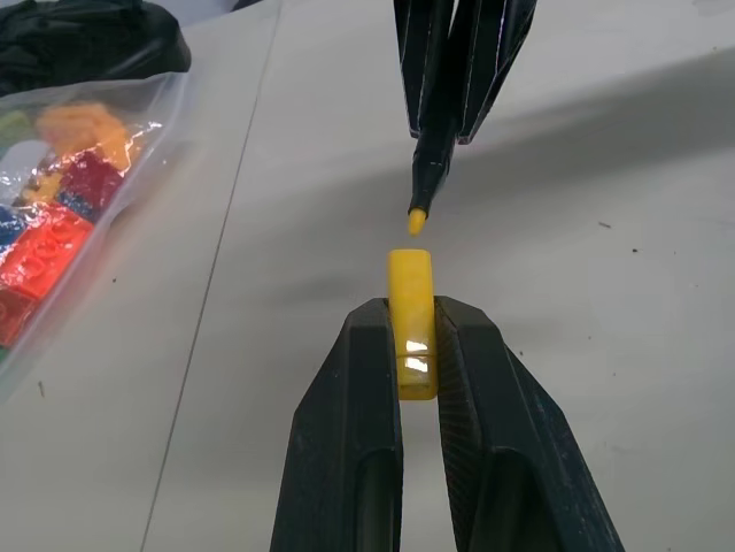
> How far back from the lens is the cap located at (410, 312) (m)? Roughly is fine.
0.09 m
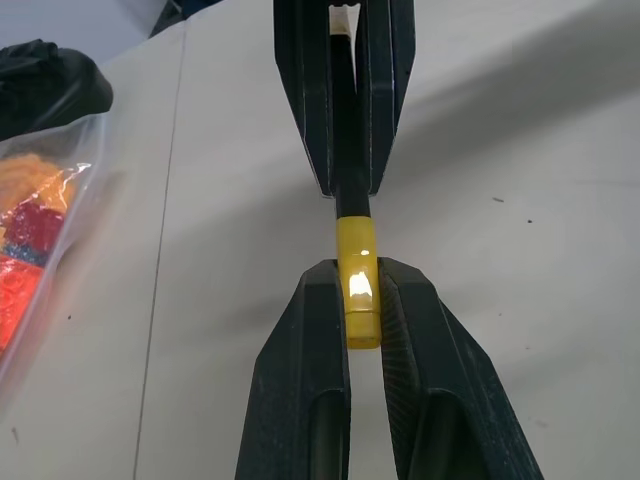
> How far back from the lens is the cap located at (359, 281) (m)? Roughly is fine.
0.09 m
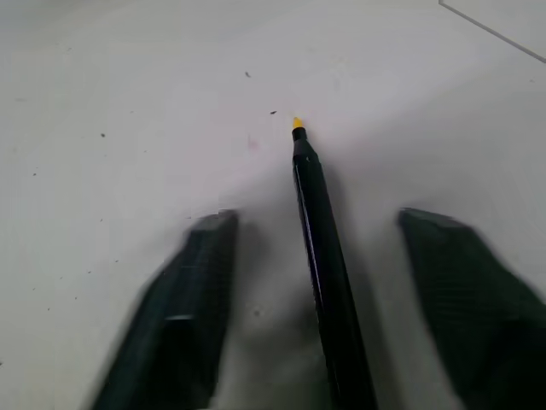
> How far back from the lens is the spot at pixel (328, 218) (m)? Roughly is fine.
0.10 m
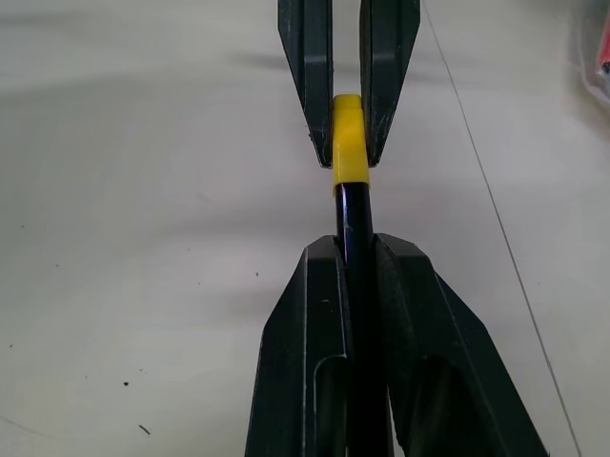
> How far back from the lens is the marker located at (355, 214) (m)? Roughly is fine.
0.09 m
